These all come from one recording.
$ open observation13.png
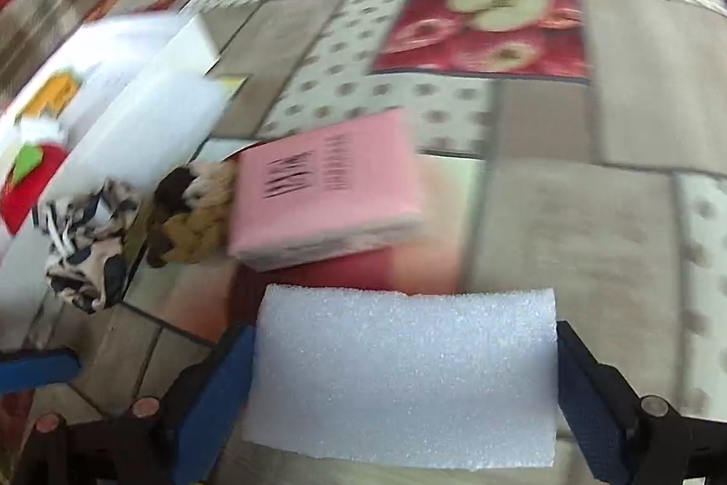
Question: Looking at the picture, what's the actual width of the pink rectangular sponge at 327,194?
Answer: 5.1 cm

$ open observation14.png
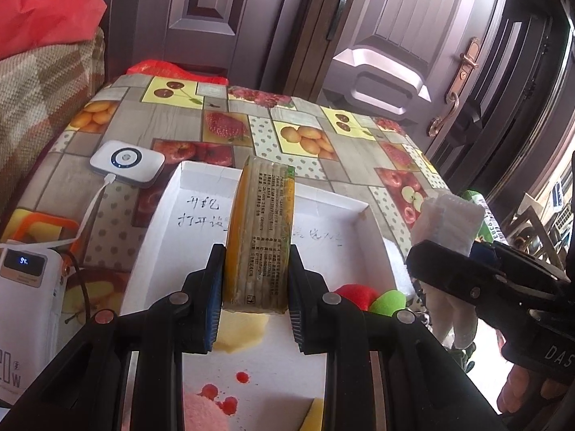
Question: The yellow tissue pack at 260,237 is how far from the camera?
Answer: 10.5 cm

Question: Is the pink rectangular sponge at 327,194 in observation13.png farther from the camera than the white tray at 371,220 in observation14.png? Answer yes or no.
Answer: No

